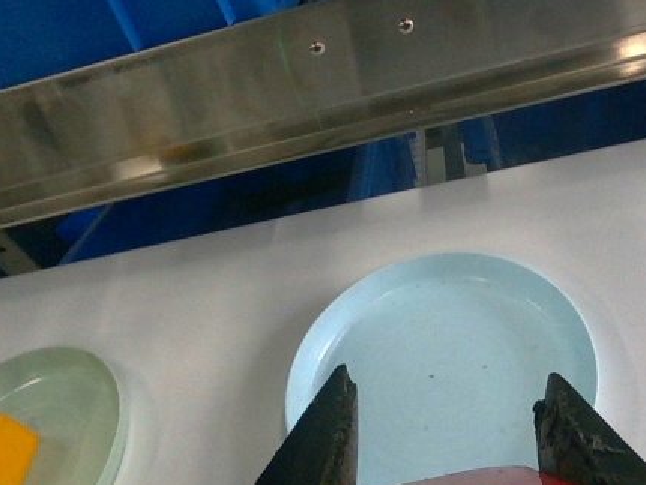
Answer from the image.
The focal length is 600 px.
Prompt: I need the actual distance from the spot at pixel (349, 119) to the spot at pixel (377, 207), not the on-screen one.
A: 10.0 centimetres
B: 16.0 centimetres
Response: A

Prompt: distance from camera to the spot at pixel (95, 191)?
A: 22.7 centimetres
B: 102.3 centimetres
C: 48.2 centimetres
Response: C

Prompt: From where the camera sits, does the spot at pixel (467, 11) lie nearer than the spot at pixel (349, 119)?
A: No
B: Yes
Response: B

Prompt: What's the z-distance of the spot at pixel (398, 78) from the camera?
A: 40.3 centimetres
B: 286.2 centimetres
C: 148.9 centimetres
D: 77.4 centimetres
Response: A

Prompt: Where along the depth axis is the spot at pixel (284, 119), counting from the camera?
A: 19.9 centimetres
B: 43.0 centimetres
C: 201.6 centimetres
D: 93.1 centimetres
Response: B

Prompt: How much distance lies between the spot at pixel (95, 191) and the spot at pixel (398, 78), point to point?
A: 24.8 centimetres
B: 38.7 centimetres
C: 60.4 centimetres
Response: A

